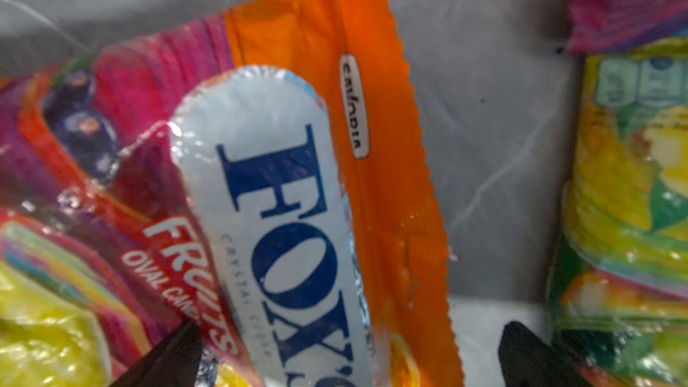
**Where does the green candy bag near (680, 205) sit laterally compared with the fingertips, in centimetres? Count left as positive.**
-8.3

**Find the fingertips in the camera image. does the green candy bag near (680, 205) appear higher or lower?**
higher

